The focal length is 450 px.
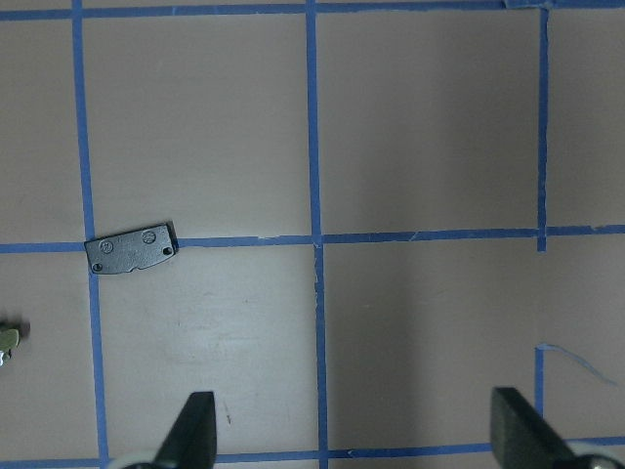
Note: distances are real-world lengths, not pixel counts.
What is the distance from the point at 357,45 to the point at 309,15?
0.193ft

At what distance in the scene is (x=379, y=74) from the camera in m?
0.474

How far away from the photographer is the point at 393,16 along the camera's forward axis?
0.470 m

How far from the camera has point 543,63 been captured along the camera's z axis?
477mm

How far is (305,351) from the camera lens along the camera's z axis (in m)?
0.494

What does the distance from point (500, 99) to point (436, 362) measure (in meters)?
0.292

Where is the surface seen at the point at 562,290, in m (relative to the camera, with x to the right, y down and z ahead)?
(0.270, 0.060, 0.496)

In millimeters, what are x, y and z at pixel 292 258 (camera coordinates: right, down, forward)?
(-24, 24, 486)

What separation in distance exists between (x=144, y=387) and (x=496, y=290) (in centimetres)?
39.8

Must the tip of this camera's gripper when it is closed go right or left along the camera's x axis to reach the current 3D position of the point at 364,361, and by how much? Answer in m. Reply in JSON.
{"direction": "right", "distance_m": 0.042}

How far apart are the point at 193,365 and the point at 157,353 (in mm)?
41

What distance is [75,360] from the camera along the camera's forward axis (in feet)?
1.602

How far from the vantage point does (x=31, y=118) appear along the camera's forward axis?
468 millimetres

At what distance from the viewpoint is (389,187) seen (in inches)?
19.03

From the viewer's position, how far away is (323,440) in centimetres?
50.1

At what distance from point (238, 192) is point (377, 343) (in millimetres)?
221

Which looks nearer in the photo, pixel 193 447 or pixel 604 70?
pixel 193 447

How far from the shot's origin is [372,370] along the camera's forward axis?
0.497 m

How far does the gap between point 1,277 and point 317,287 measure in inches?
13.26

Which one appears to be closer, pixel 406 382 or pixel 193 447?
pixel 193 447

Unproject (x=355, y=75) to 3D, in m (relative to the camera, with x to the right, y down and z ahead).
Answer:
(0.043, -0.168, 0.474)

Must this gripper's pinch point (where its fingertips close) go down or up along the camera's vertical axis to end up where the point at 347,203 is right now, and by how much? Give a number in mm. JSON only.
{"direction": "up", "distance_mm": 92}

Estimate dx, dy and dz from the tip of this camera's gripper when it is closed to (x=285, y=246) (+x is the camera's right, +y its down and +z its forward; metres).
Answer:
(-0.044, -0.046, 0.325)

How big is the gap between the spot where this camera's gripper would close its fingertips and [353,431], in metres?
0.377
